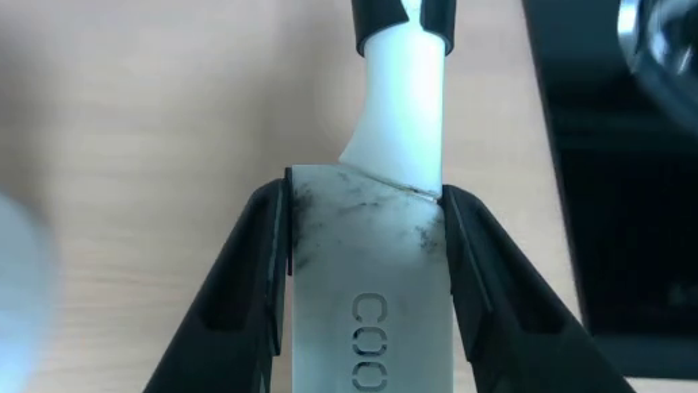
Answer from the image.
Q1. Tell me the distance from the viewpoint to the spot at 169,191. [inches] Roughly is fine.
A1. Approximately 12 inches.

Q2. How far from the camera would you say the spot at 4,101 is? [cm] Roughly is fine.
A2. Approximately 32 centimetres.

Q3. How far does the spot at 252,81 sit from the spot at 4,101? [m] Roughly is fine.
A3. Approximately 0.18 metres.

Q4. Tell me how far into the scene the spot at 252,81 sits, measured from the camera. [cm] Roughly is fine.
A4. Approximately 34 centimetres.

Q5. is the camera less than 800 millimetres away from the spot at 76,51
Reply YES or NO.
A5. YES.

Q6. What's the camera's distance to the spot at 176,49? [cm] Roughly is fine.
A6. Approximately 35 centimetres.

